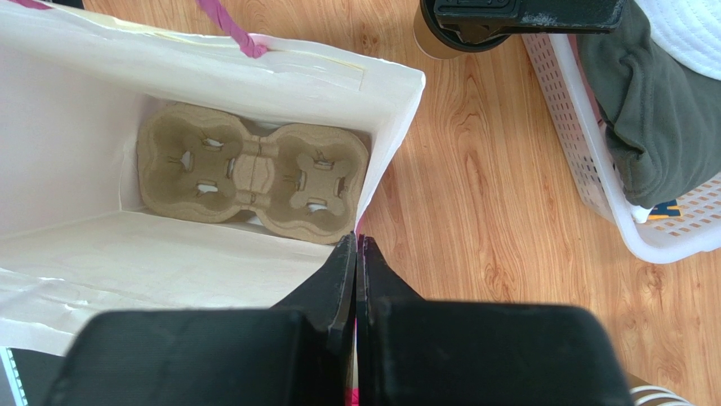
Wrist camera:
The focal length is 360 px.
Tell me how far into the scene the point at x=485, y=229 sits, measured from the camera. 407 millimetres.
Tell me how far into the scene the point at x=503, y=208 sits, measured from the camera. 407 millimetres.
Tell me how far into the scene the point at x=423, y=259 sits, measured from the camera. 405 millimetres.
